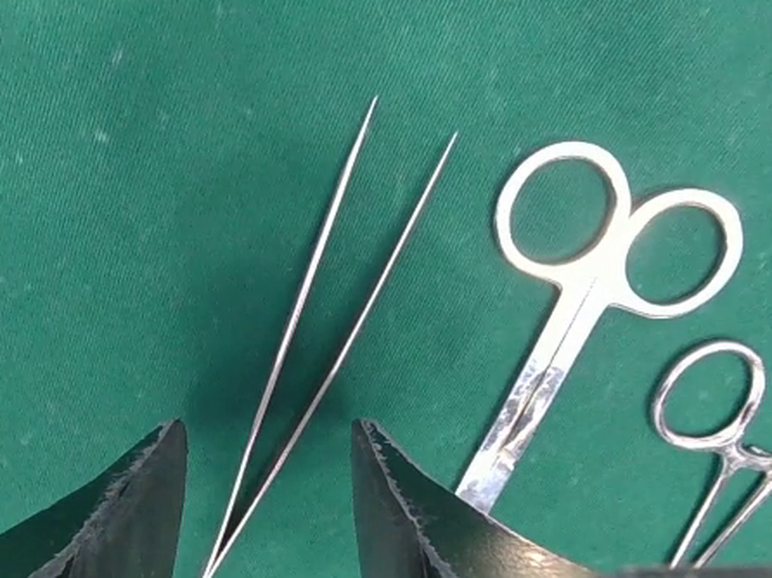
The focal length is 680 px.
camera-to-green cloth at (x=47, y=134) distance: 5 in.
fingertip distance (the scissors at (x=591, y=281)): 3 in.
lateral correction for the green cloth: Left.
